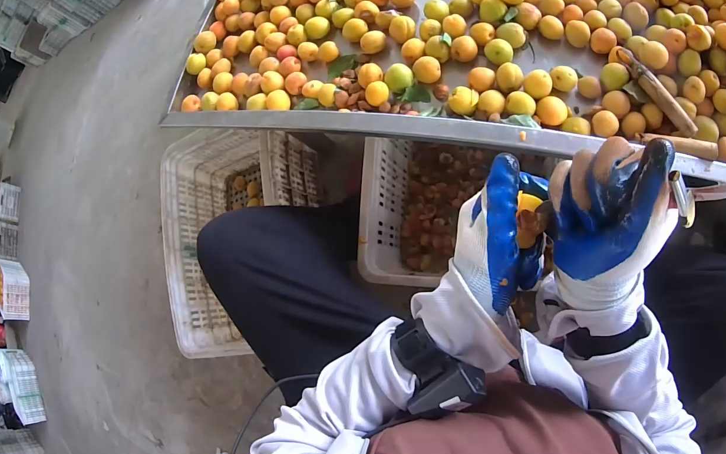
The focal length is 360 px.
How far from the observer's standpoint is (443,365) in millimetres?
280

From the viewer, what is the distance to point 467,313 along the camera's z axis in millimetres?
268

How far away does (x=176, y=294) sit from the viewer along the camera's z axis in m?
0.776

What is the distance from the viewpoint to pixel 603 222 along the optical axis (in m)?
0.195

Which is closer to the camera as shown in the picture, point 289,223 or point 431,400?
point 431,400

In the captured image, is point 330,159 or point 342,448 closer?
point 342,448

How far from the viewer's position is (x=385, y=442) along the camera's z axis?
0.882 ft

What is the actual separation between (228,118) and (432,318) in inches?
17.08

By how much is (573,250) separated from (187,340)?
32.55 inches

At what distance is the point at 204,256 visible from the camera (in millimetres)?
444

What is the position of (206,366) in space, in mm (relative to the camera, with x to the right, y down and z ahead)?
(-522, 445, 1031)

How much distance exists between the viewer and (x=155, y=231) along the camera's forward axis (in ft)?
3.880

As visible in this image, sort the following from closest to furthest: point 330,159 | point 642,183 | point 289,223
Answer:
1. point 642,183
2. point 289,223
3. point 330,159

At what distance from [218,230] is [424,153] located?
0.563m

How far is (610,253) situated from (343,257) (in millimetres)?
452

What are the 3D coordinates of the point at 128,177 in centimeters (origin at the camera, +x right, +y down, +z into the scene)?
(-99.9, -18.7, 127.6)

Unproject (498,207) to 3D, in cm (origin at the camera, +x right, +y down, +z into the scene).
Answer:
(10.1, -1.4, 25.6)

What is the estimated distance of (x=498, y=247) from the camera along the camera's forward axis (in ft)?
0.839

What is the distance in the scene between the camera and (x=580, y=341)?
25.0cm

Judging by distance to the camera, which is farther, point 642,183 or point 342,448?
point 342,448

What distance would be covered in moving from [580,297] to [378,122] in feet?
1.058

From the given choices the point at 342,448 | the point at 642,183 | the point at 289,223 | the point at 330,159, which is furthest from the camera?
the point at 330,159

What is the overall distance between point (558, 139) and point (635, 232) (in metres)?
0.219
